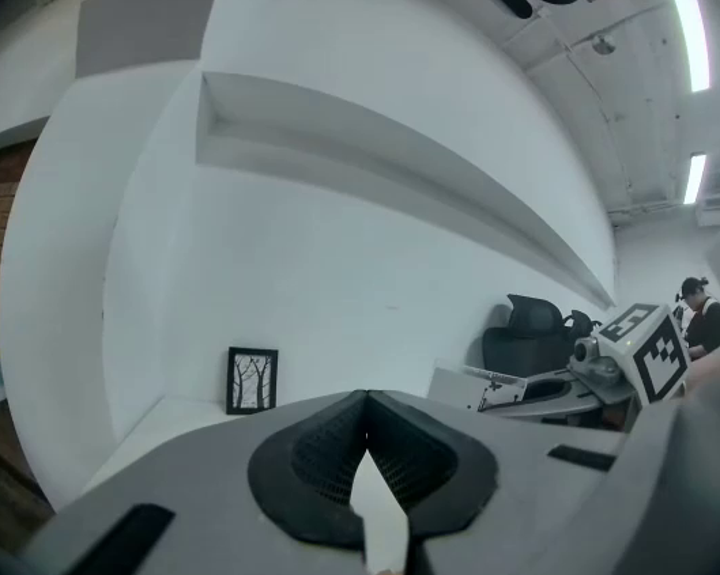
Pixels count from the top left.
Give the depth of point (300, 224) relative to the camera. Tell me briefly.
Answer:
The camera sees point (300, 224) at a depth of 48.3 centimetres.
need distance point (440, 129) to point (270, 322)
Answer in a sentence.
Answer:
Measured in 3D, the distance from point (440, 129) to point (270, 322) is 66.4 centimetres.
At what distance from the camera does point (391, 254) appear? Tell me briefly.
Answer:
The camera depth at point (391, 254) is 57.4 centimetres.
